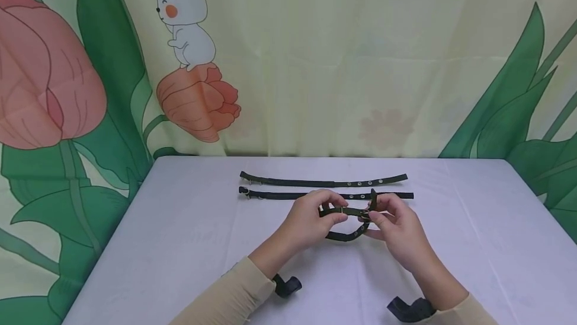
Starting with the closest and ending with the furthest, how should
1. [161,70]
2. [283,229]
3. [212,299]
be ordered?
[212,299] < [283,229] < [161,70]

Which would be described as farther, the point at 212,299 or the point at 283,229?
the point at 283,229

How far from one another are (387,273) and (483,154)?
0.50m

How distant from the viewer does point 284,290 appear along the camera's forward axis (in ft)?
1.60

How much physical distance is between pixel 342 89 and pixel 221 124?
1.115 feet

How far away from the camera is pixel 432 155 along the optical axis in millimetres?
784

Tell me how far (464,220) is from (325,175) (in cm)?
34.6

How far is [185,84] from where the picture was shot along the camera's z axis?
600 millimetres

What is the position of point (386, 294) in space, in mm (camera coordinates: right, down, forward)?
(186, 275, 531)

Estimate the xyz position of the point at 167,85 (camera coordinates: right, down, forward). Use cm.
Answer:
(-25.7, -18.2, 59.4)

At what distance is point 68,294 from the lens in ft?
1.72

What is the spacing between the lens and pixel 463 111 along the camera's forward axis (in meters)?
0.67

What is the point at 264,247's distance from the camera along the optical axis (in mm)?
475

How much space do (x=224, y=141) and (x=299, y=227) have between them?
440mm

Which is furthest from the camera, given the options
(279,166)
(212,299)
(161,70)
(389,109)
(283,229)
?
(279,166)

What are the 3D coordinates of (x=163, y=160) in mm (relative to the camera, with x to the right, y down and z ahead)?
(-341, -6, 782)

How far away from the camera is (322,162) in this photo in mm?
776

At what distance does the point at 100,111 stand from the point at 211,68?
244 millimetres

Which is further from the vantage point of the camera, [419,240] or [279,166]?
[279,166]

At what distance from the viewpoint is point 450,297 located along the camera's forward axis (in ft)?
1.31

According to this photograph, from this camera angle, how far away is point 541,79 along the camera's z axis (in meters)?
0.56

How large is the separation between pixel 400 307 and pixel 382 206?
17.6 centimetres

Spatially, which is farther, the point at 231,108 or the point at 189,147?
the point at 189,147
